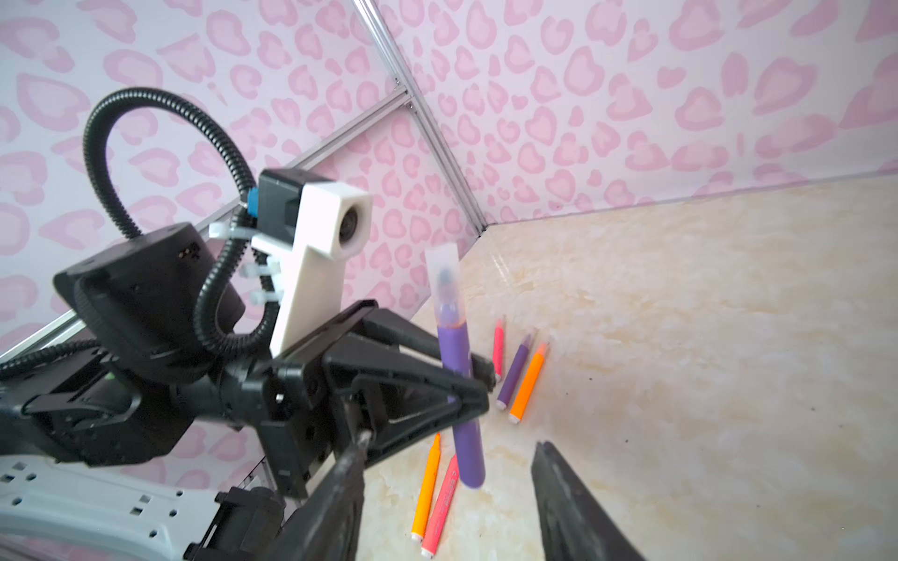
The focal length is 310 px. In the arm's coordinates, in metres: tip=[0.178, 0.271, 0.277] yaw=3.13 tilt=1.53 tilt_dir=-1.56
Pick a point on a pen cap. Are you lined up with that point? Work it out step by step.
Pen cap: pixel (444, 267)
Where the gripper would land if lowered vertically: below the image
Offset right in the image ≈ 0.013 m
Offset up in the image ≈ 0.070 m
Image right, in the arm's axes = (cos(yaw), sin(yaw)) = (cos(3.13), sin(3.13)) = (-1.000, 0.012)
Image up, in the arm's axes = (-sin(yaw), cos(yaw)) = (-0.012, -1.000)
Move = offset right * image right + offset up * image up = 0.013 * (-1.000, 0.012) + 0.070 * (-0.012, -1.000) = (-0.014, -0.070) m
Goal = tip + move = (0.178, 0.271) + (-0.014, -0.070) = (0.164, 0.201) m
Length of the move = sqrt((-0.014)^2 + (-0.070)^2) = 0.071 m
Lined up (within 0.02 m)? 0.071 >= 0.02, so no
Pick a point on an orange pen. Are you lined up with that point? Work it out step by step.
Orange pen: pixel (525, 390)
Where the gripper would land if lowered vertically: below the image
Offset right in the image ≈ -0.030 m
Offset up in the image ≈ 0.241 m
Image right, in the arm's axes = (cos(yaw), sin(yaw)) = (cos(3.13), sin(3.13)) = (-1.000, 0.012)
Image up, in the arm's axes = (-sin(yaw), cos(yaw)) = (-0.012, -1.000)
Move = offset right * image right + offset up * image up = -0.030 * (-1.000, 0.012) + 0.241 * (-0.012, -1.000) = (0.027, -0.241) m
Goal = tip + move = (0.178, 0.271) + (0.027, -0.241) = (0.205, 0.030) m
Length of the move = sqrt(0.027^2 + (-0.241)^2) = 0.243 m
Lined up (within 0.02 m)? 0.243 >= 0.02, so no
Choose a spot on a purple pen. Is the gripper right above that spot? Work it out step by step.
Purple pen: pixel (522, 353)
Where the gripper would land if lowered vertically: below the image
Offset right in the image ≈ -0.019 m
Offset up in the image ≈ 0.302 m
Image right, in the arm's axes = (cos(yaw), sin(yaw)) = (cos(3.13), sin(3.13)) = (-1.000, 0.012)
Image up, in the arm's axes = (-sin(yaw), cos(yaw)) = (-0.012, -1.000)
Move = offset right * image right + offset up * image up = -0.019 * (-1.000, 0.012) + 0.302 * (-0.012, -1.000) = (0.015, -0.302) m
Goal = tip + move = (0.178, 0.271) + (0.015, -0.302) = (0.193, -0.031) m
Length of the move = sqrt(0.015^2 + (-0.302)^2) = 0.302 m
Lined up (within 0.02 m)? 0.302 >= 0.02, so no
